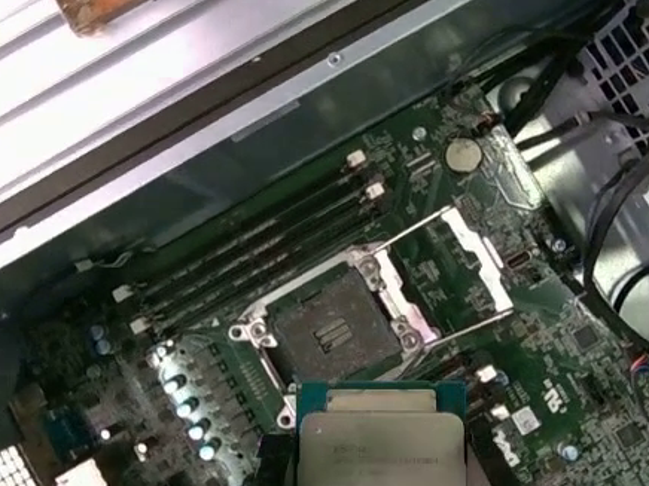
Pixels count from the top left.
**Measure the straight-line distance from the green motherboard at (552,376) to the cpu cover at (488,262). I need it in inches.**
They're about 3.7 in apart.

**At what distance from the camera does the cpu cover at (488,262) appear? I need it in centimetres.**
The camera is 28.1 cm from the cpu cover at (488,262).

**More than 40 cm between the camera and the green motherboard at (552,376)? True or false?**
false

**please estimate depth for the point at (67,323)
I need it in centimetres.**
Somewhere near 34.0 cm.

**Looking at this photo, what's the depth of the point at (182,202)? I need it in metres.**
Depth: 0.291 m.

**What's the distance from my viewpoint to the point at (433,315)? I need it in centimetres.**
The depth is 33.1 cm.

